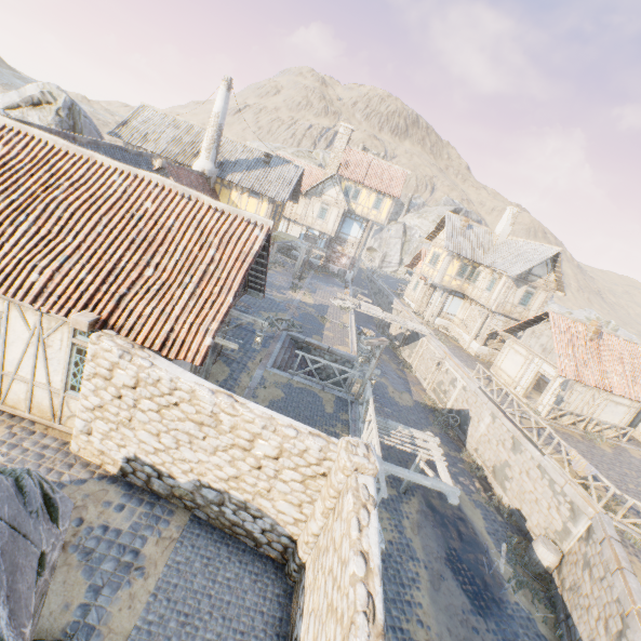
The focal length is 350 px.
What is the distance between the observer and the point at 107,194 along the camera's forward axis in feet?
28.9

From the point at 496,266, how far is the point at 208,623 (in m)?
28.7

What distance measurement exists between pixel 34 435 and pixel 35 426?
290 millimetres

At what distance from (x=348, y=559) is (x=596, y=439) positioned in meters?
23.3

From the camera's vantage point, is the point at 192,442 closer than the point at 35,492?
No

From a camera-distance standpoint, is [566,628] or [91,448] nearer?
[91,448]

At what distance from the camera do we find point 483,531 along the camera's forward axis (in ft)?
49.6

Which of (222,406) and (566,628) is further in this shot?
(566,628)

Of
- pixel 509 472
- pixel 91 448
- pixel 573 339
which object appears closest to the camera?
pixel 91 448

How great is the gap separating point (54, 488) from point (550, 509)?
59.8 feet

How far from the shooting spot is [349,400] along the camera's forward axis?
1451 cm

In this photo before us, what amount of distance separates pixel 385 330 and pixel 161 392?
32533 mm

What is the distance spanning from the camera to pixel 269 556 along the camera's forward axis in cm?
737

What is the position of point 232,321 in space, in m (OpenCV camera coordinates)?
(-4.42, 0.03, 17.56)

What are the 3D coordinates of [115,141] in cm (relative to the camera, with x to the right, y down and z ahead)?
(-4192, -3678, 7062)

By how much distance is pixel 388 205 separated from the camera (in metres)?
35.8

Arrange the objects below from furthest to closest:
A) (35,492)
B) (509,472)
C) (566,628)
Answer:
(509,472), (566,628), (35,492)

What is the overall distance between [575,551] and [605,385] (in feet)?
36.4

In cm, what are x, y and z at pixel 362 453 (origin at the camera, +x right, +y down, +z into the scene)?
(77, 239, 628)

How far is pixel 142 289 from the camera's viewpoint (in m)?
7.99

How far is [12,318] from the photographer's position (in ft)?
24.8

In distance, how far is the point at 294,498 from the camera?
6859 millimetres

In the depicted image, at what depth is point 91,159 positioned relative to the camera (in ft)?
30.0
